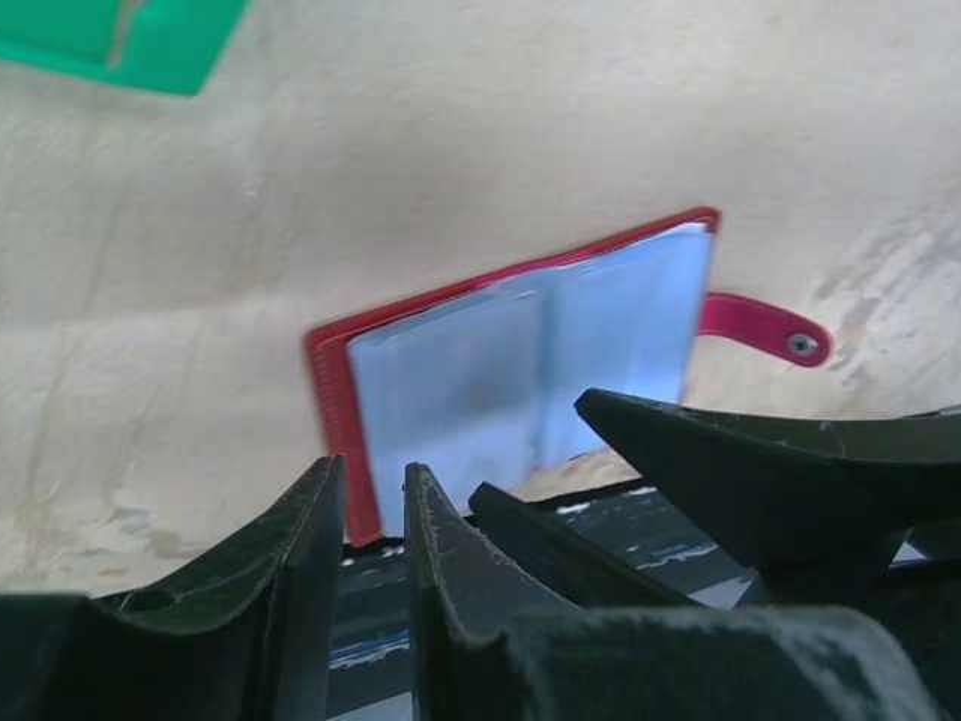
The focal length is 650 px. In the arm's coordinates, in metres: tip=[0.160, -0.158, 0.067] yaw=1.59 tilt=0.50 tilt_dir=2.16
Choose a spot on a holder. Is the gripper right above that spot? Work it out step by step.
Holder: pixel (329, 377)
Spot straight below the gripper: (295, 343)
Error right in the image ≈ 0.010 m
Error up in the image ≈ -0.014 m
Image right, in the arm's axes = (cos(yaw), sin(yaw)) = (cos(1.59), sin(1.59)) = (-0.019, 1.000)
Image up, in the arm's axes = (-sin(yaw), cos(yaw)) = (-1.000, -0.019)
Move = error right * image right + error up * image up = 0.010 * (-0.019, 1.000) + (-0.014) * (-1.000, -0.019) = (0.014, 0.010) m
Goal = tip + move = (0.160, -0.158) + (0.014, 0.010) = (0.174, -0.148) m
Length of the move = sqrt(0.014^2 + 0.010^2) = 0.017 m
Lined up (within 0.02 m)? 0.017 < 0.02, so yes
